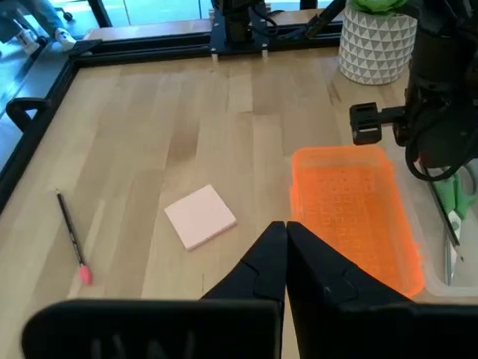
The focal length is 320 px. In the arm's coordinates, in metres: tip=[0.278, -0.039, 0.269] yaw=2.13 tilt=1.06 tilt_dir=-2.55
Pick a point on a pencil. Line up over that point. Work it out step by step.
Pencil: at (86, 273)
Where the gripper would land: below the image
Error right in the image: about -0.242 m
Error up in the image: about 0.121 m
Image right, in the arm's axes = (cos(yaw), sin(yaw)) = (cos(2.13), sin(2.13)) = (-0.531, 0.848)
Image up, in the arm's axes = (-sin(yaw), cos(yaw)) = (-0.848, -0.531)
Move = error right * image right + error up * image up = -0.242 * (-0.531, 0.848) + 0.121 * (-0.848, -0.531) = (0.026, -0.269) m
Goal = tip + move = (0.278, -0.039) + (0.026, -0.269) = (0.304, -0.308) m
Distance to move = sqrt(0.026^2 + (-0.269)^2) = 0.270 m
Lined up to begin with (within 0.02 m)? 0.270 >= 0.02, so no
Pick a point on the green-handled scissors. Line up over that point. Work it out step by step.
Green-handled scissors: at (457, 199)
Where the gripper would land: below the image
Error right in the image: about 0.242 m
Error up in the image: about 0.205 m
Image right, in the arm's axes = (cos(yaw), sin(yaw)) = (cos(2.13), sin(2.13)) = (-0.531, 0.848)
Image up, in the arm's axes = (-sin(yaw), cos(yaw)) = (-0.848, -0.531)
Move = error right * image right + error up * image up = 0.242 * (-0.531, 0.848) + 0.205 * (-0.848, -0.531) = (-0.302, 0.096) m
Goal = tip + move = (0.278, -0.039) + (-0.302, 0.096) = (-0.024, 0.057) m
Distance to move = sqrt((-0.302)^2 + 0.096^2) = 0.317 m
Lined up to begin with (within 0.02 m)? 0.317 >= 0.02, so no
